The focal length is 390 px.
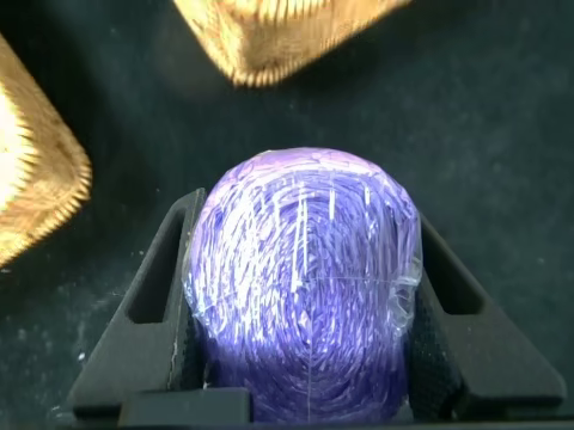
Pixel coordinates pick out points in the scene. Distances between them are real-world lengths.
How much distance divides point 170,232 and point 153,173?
0.353 ft

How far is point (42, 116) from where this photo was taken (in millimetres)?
155

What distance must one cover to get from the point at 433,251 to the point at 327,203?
0.102 feet

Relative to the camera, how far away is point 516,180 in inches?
8.92

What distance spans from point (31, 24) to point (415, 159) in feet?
0.692

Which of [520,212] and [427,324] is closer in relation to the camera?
[427,324]

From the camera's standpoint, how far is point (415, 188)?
0.216 m

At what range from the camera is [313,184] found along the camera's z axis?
78 millimetres

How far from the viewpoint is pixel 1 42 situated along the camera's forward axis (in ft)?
0.536

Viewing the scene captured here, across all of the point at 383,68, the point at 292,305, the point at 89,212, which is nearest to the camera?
the point at 292,305

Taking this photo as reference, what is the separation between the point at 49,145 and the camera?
15.0 cm

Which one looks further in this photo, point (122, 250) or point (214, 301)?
point (122, 250)

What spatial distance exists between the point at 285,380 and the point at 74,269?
0.150 meters

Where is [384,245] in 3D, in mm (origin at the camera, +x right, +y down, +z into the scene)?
(19, 6, 79)

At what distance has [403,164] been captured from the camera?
0.707ft

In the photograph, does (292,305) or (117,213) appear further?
(117,213)

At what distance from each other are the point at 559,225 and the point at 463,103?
0.288 ft

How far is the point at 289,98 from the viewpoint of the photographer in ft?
0.676

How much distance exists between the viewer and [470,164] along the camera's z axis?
0.222 meters

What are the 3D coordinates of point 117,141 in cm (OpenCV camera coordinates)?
(-8.5, -3.7, 18.8)

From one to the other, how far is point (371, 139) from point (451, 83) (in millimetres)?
58

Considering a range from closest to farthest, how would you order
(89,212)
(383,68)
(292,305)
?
(292,305) < (89,212) < (383,68)

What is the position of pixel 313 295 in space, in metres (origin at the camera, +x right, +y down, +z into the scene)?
(0.005, 0.015, 0.072)
